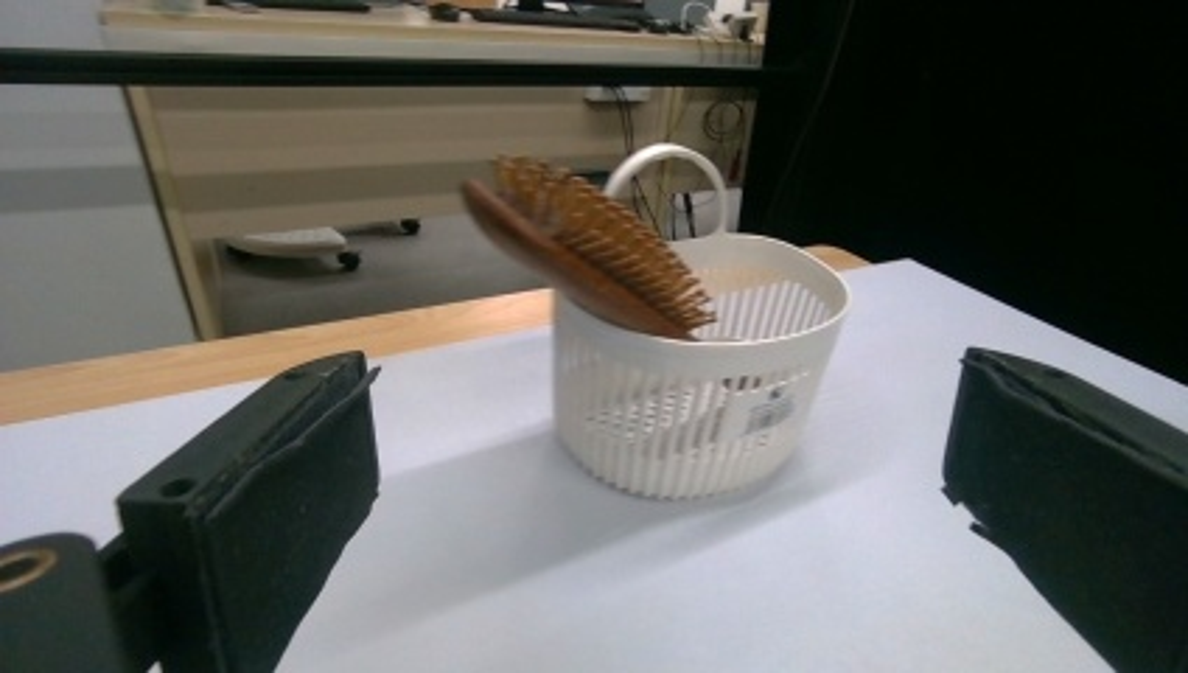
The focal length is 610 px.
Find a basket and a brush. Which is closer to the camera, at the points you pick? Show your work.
Basket: pixel (682, 413), depth ≈ 28.0 cm
Brush: pixel (556, 222), depth ≈ 23.1 cm
Compare the depths: 23.1 < 28.0
Answer: brush
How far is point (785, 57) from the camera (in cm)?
137.4
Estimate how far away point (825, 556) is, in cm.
29.3
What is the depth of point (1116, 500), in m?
0.067
